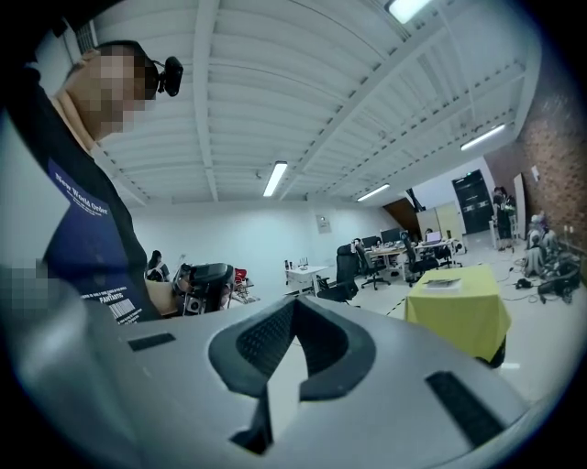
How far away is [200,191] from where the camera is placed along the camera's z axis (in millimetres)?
2980

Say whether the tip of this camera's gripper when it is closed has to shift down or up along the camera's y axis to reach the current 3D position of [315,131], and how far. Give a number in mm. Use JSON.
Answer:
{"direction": "up", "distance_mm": 1633}

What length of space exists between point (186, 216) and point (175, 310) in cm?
371.8

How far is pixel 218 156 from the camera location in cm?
206.0

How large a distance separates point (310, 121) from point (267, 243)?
2.842 meters

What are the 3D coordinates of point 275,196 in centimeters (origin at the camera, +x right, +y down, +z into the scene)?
(-57.2, -100.2, 399.4)

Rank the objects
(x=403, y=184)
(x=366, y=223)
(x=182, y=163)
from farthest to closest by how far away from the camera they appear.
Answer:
(x=366, y=223) > (x=403, y=184) > (x=182, y=163)

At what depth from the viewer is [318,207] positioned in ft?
14.360

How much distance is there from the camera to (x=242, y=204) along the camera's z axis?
3580 millimetres

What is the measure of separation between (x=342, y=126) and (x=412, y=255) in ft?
8.624

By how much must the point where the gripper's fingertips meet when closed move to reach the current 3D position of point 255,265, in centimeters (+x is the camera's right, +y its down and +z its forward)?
(-98.2, 81.6, 323.0)

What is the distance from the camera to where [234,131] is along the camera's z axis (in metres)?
1.654

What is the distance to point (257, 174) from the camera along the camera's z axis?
7.775ft

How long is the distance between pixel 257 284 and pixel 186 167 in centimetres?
299.1

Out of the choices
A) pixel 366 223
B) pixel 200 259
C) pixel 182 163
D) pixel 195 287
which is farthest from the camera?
pixel 366 223

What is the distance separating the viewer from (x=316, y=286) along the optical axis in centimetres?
272.1

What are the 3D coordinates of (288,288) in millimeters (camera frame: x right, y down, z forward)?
(-175, 1531, 3514)

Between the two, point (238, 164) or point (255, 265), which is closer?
point (238, 164)

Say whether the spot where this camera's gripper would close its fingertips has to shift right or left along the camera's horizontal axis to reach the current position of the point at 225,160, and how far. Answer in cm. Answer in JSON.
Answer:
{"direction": "left", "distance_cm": 126.4}

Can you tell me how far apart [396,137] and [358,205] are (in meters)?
3.211

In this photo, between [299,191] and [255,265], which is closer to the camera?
[255,265]

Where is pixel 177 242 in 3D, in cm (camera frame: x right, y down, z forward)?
(-280.4, 28.4, 272.6)

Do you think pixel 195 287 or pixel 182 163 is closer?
pixel 195 287

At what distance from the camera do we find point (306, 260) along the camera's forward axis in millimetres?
3779

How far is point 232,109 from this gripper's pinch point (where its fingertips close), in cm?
210.3

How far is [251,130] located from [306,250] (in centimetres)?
314.1

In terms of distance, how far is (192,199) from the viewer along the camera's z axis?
3.091m
